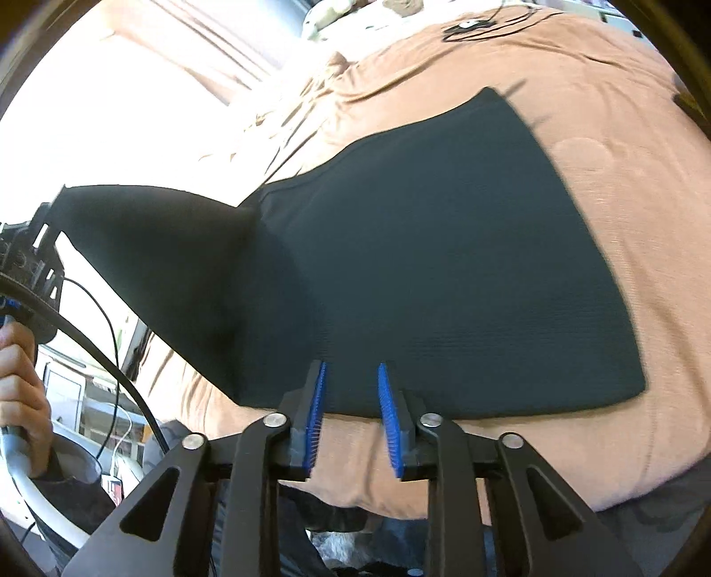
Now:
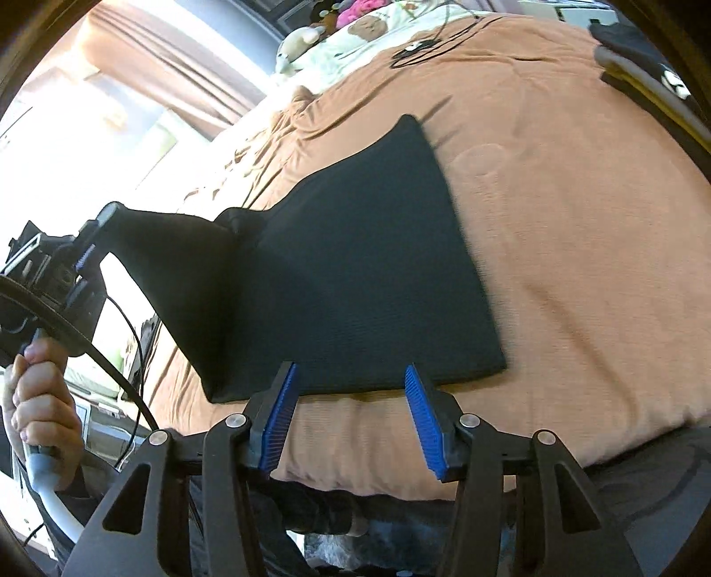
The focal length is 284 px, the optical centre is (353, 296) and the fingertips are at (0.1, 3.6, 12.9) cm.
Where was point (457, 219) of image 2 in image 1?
[577, 216]
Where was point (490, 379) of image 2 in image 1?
[621, 404]
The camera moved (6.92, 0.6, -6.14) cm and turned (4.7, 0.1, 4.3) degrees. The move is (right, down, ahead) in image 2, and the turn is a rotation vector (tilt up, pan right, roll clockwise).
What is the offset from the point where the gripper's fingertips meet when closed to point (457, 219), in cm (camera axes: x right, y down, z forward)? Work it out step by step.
Match in image 1: (577, 216)
Lens distortion: too large to triangulate
Depth by eye ≈ 21.0 cm
Right of the camera ≈ 8.4 cm
Down from the camera ≈ -6.2 cm
Offset = (right, down, depth) - fingertips = (8.4, -6.2, 21.0) - (0.1, 3.6, 12.9) = (8.3, -9.8, 8.1) cm
If I closed now, would that point be between the fingertips? no
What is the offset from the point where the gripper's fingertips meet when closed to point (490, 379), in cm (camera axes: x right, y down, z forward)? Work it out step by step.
Match in image 1: (621, 404)
Lens distortion: too large to triangulate
Depth by eye ≈ 14.0 cm
Right of the camera ≈ 7.7 cm
Down from the camera ≈ 4.6 cm
Offset = (right, down, depth) - fingertips = (7.7, 4.6, 14.0) - (0.1, 3.6, 12.9) = (7.6, 1.0, 1.1) cm
If I closed now, would that point be between the fingertips? no
